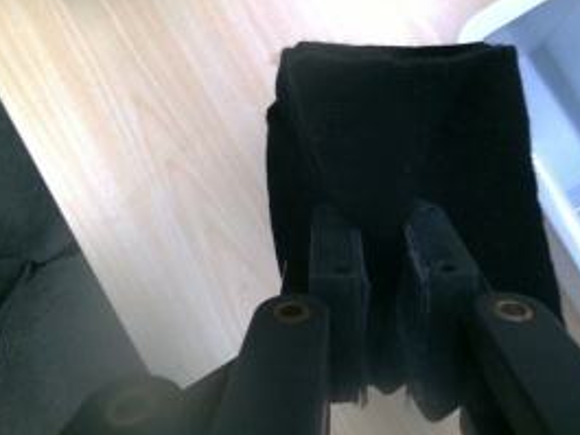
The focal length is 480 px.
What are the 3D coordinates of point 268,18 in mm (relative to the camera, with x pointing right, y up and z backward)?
(-12, 110, -261)

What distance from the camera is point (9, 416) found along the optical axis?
1.209 ft

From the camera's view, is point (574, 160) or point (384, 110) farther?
point (574, 160)

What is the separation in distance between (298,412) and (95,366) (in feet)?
1.15

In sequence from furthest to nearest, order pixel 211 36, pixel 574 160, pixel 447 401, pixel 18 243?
pixel 18 243
pixel 211 36
pixel 574 160
pixel 447 401

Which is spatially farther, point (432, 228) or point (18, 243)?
point (18, 243)

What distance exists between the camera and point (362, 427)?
25.3 cm

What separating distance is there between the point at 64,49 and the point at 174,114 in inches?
3.04

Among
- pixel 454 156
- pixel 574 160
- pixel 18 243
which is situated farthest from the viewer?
pixel 18 243

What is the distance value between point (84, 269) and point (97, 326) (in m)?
0.05

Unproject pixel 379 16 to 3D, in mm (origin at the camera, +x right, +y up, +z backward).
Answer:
(48, 108, -249)

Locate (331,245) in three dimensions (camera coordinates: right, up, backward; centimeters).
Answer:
(0.8, -0.5, -8.6)

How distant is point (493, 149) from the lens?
10.4 cm

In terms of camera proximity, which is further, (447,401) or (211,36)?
(211,36)

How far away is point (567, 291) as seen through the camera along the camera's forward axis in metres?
0.23

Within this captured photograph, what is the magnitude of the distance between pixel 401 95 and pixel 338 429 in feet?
0.69

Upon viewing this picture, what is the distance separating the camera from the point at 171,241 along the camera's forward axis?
0.897 feet

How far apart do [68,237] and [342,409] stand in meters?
0.28

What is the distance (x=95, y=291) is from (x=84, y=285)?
1.2 centimetres

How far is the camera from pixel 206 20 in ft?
0.88

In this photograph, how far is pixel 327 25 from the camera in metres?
0.26

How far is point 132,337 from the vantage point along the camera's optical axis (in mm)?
279

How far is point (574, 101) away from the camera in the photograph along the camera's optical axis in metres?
0.23
